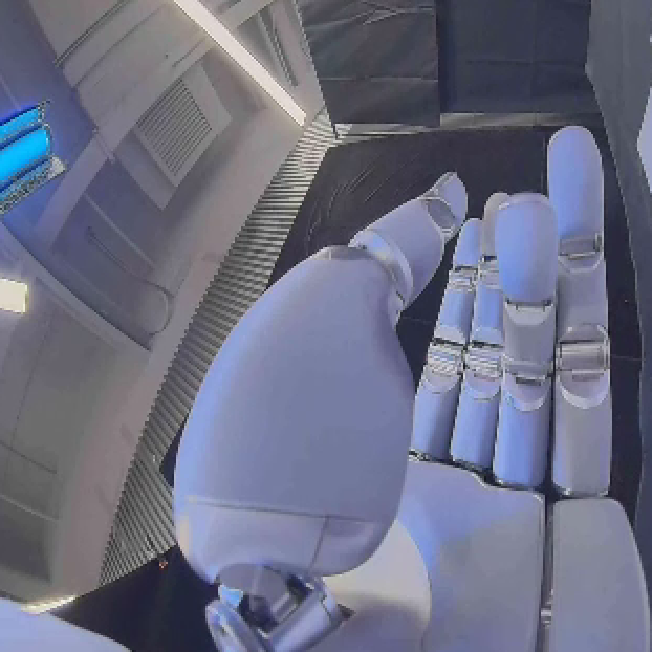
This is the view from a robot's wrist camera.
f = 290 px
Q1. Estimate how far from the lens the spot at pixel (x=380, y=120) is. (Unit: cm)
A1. It's 110 centimetres away.

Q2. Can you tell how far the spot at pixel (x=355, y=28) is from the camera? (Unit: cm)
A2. Maybe 86 centimetres.

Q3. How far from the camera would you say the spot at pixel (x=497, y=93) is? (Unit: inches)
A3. Estimated at 31 inches.

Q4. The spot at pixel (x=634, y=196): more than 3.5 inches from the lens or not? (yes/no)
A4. Yes.

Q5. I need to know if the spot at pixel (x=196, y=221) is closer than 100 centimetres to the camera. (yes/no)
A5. No.

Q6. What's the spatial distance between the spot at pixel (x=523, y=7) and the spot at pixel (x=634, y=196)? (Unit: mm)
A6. They're about 831 millimetres apart.

